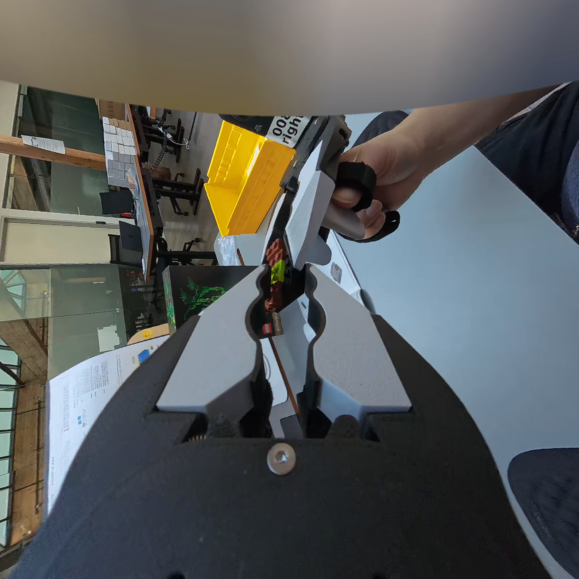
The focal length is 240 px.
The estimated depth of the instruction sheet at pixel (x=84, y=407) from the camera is 0.532 m.
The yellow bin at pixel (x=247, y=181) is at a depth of 0.538 m.
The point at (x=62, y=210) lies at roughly 4.514 m from the camera.
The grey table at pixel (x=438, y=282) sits 0.339 m from the camera.
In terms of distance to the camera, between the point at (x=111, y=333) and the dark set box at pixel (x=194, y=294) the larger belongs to the point at (x=111, y=333).
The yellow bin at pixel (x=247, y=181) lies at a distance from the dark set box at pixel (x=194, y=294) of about 0.274 m.
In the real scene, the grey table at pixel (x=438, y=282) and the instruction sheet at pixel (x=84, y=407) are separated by 0.736 m, point to point.
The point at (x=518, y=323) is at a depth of 0.276 m.
